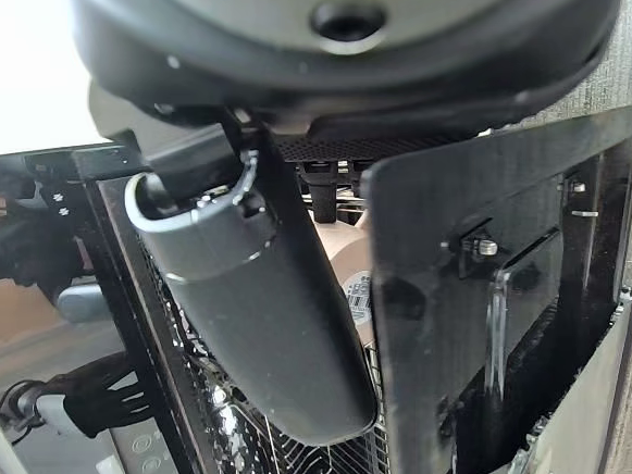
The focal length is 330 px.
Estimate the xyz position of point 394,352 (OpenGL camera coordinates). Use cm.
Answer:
(1.9, -2.8, -7.6)

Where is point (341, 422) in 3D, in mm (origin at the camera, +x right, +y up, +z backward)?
(6, -48, -81)

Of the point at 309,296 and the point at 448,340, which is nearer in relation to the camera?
the point at 309,296

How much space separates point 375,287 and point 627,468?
851mm

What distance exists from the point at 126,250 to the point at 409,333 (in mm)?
252

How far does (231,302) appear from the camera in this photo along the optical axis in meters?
0.061

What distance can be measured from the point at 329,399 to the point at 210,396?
303 millimetres

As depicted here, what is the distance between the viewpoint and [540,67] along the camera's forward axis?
47 mm

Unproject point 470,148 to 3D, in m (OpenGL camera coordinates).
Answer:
(0.037, 0.021, -0.077)

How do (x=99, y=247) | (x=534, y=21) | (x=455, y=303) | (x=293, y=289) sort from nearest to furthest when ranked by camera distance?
(x=534, y=21) < (x=293, y=289) < (x=455, y=303) < (x=99, y=247)

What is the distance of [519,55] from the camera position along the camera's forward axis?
0.045m

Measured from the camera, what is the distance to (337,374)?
75 mm

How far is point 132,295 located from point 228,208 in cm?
25.9

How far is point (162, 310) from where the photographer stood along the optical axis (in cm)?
28.6

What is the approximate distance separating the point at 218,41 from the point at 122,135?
25mm

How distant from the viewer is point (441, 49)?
0.146 ft

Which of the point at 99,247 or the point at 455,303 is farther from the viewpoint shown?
the point at 99,247

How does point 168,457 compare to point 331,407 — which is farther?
point 168,457

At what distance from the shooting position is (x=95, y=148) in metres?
0.241

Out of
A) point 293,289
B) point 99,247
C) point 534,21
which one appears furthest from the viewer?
point 99,247

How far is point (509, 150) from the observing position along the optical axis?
3.56 inches

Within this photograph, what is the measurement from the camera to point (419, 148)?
69 millimetres
